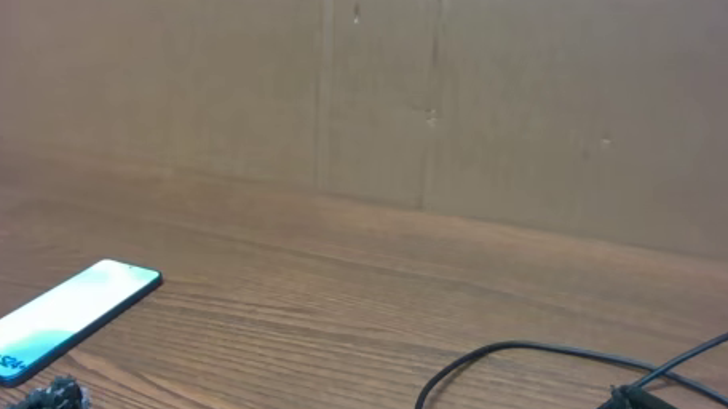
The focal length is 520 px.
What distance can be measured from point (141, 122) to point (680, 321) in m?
0.723

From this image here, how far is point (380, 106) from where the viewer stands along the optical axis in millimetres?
629

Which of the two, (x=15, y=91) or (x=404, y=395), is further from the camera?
(x=15, y=91)

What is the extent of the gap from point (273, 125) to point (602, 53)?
1.308 ft

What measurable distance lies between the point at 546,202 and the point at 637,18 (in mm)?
207

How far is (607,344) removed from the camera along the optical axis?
1.369 feet

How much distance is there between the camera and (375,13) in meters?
0.596

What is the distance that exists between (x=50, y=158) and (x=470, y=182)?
0.648 m

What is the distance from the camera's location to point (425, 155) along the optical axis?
2.067 ft

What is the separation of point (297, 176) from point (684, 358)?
0.482m

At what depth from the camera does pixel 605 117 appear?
546 millimetres

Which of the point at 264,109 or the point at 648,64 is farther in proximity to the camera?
the point at 264,109

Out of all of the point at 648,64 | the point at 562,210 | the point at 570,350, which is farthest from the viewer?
the point at 562,210

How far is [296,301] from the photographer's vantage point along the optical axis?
46.3 centimetres

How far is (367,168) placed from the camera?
2.175 feet

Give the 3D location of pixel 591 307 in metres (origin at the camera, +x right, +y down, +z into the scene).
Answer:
(0.204, 0.093, 0.465)

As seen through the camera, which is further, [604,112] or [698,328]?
[604,112]

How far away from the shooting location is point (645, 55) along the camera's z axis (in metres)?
0.516

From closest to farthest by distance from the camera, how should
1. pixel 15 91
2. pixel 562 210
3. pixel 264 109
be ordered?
1. pixel 562 210
2. pixel 264 109
3. pixel 15 91

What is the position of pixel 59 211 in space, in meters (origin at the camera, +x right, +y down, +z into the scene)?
(-0.371, 0.009, 0.624)

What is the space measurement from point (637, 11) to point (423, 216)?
0.305 metres

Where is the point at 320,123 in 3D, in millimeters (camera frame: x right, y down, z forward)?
(-56, -103, 666)

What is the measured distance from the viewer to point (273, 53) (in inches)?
25.85
